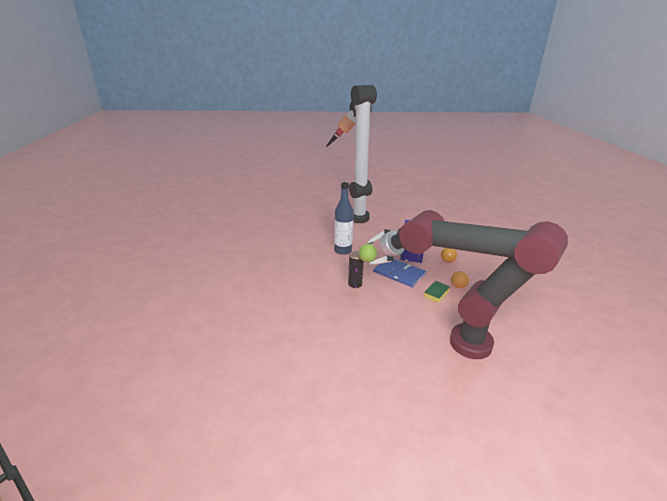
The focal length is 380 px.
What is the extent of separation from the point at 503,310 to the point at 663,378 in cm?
45.1

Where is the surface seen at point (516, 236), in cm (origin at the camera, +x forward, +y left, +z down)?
(91.0, -44.3, -3.3)

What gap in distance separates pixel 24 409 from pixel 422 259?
1.294m

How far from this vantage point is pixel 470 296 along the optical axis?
1.037 m

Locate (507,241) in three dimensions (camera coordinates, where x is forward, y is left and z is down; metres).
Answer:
(0.918, -0.425, -0.022)

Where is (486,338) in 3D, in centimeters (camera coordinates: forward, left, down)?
(113.6, -45.7, 26.2)

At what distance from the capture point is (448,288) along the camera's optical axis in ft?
4.491

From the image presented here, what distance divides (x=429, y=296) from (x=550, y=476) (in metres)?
0.623

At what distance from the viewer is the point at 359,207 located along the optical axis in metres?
1.823

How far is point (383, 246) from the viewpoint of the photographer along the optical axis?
1169 mm

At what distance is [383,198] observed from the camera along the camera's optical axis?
211.3 cm

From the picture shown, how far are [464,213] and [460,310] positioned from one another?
1.014m

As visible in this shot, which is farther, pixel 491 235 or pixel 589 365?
pixel 589 365

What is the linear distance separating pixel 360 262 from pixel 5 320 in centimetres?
113.9

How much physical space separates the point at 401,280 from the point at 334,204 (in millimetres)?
751

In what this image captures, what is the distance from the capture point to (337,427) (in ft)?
3.045

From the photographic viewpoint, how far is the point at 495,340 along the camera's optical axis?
117.8 cm

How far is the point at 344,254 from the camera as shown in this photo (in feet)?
5.242

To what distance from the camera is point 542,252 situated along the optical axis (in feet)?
2.818
